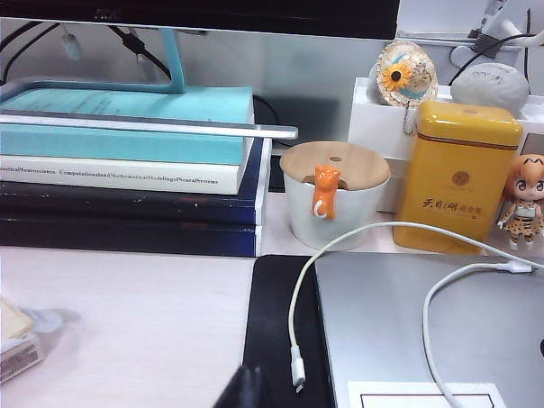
### Horizontal alignment with the packet at (18, 347) requires moving which way, left or right?
left

### How much more forward travel do the fingers need to be level with the packet at (18, 347) (inches)? Leave out the unit.
4.1

